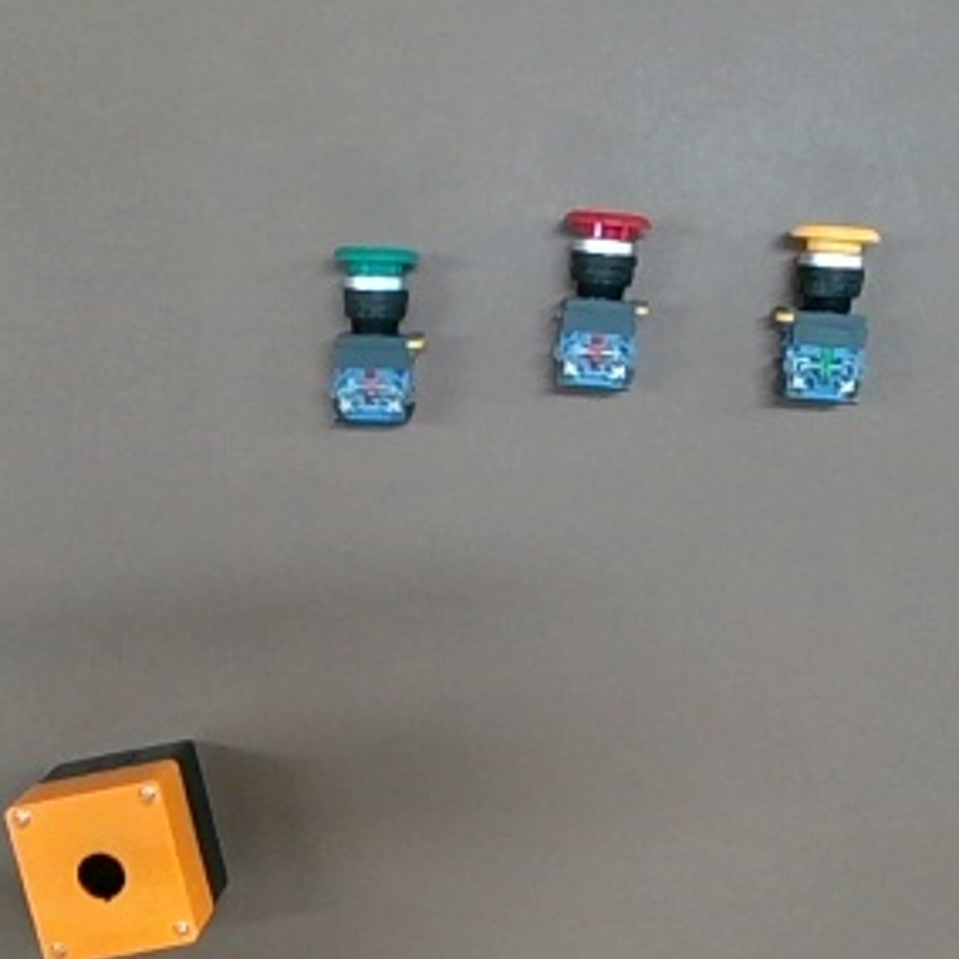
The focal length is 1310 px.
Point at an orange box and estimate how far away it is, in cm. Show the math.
Pixel: (116, 839)
Edge pixels: (20, 875), (215, 836)
Apparent size = √((215 - 20)² + (875 - 836)²) = 199 px
Actual size ≈ 8.8 cm
Distance from the camera = focal length · actual size / apparent size = 1310 · 8.8 / 199 = 57.9 cm
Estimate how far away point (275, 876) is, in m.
0.649
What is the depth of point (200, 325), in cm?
60.8
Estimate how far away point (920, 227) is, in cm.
59.8
